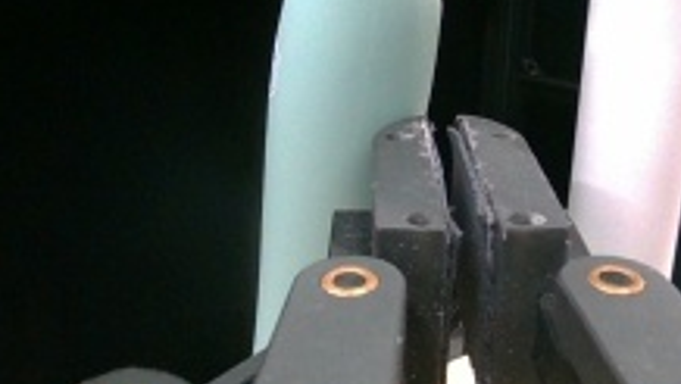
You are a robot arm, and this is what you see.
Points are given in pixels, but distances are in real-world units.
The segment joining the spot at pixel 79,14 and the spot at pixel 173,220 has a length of 0.378 m.
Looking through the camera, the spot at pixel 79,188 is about 1.121 m away.
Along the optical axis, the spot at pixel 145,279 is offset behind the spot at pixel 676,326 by 1.165 m.
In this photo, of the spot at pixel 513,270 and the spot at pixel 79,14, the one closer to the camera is the spot at pixel 513,270.
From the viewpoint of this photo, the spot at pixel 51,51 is 1.034 m away.
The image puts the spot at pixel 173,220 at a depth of 1.220 m.
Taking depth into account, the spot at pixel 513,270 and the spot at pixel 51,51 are 1.075 m apart.
